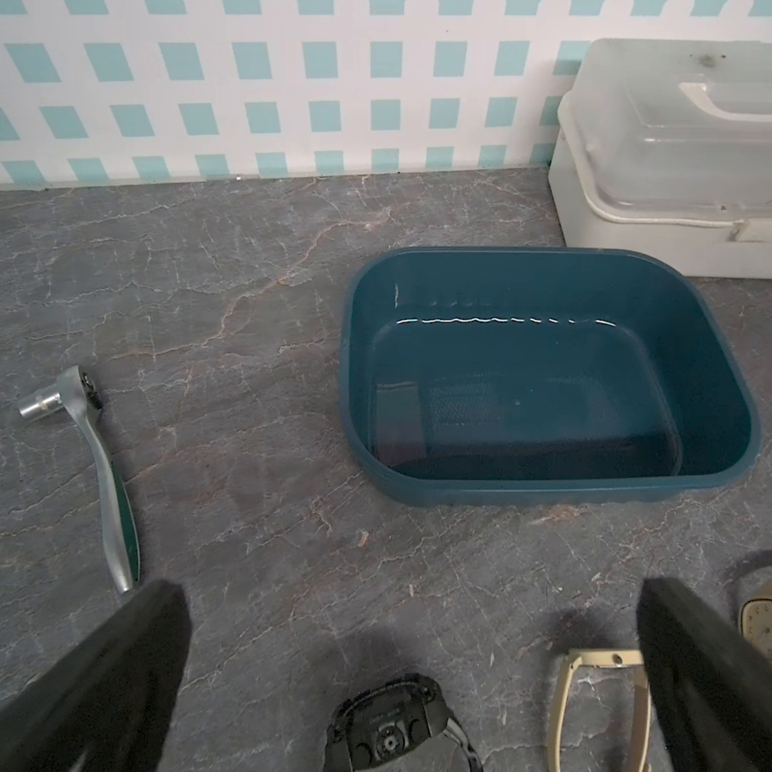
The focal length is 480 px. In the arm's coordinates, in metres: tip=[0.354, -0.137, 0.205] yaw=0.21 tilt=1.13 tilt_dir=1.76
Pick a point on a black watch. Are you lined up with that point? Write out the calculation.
Black watch: at (396, 716)
Where the gripper would land if lowered straight down: (390, 682)
Offset right in the image ~ 0.003 m
Offset up in the image ~ -0.012 m
Image right, in the arm's axes = (cos(yaw), sin(yaw)) = (cos(0.21), sin(0.21)) = (0.978, 0.208)
Image up, in the arm's axes = (-sin(yaw), cos(yaw)) = (-0.208, 0.978)
Move = offset right * image right + offset up * image up = 0.003 * (0.978, 0.208) + (-0.012) * (-0.208, 0.978) = (0.005, -0.011) m
Target = tip + move = (0.354, -0.137) + (0.005, -0.011) = (0.359, -0.148) m
Distance to move = sqrt(0.005**2 + (-0.011)**2) = 0.012 m
Lined up (within 0.02 m)? 0.012 < 0.02, so yes
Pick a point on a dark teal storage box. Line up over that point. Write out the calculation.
Dark teal storage box: at (538, 375)
Where the gripper would land if lowered straight down: (390, 682)
Offset right in the image ~ 0.109 m
Offset up in the image ~ 0.181 m
Image right, in the arm's axes = (cos(yaw), sin(yaw)) = (cos(0.21), sin(0.21)) = (0.978, 0.208)
Image up, in the arm's axes = (-sin(yaw), cos(yaw)) = (-0.208, 0.978)
Move = offset right * image right + offset up * image up = 0.109 * (0.978, 0.208) + 0.181 * (-0.208, 0.978) = (0.069, 0.200) m
Target = tip + move = (0.354, -0.137) + (0.069, 0.200) = (0.423, 0.063) m
Distance to move = sqrt(0.069**2 + 0.200**2) = 0.212 m
Lined up before the move (within 0.02 m)? 0.212 >= 0.02, so no
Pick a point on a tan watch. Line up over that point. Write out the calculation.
Tan watch: at (771, 617)
Where the gripper would land if lowered straight down: (390, 682)
Offset right in the image ~ 0.210 m
Offset up in the image ~ 0.029 m
Image right, in the arm's axes = (cos(yaw), sin(yaw)) = (cos(0.21), sin(0.21)) = (0.978, 0.208)
Image up, in the arm's axes = (-sin(yaw), cos(yaw)) = (-0.208, 0.978)
Move = offset right * image right + offset up * image up = 0.210 * (0.978, 0.208) + 0.029 * (-0.208, 0.978) = (0.199, 0.072) m
Target = tip + move = (0.354, -0.137) + (0.199, 0.072) = (0.553, -0.065) m
Distance to move = sqrt(0.199**2 + 0.072**2) = 0.212 m
Lined up before the move (within 0.02 m)? 0.212 >= 0.02, so no
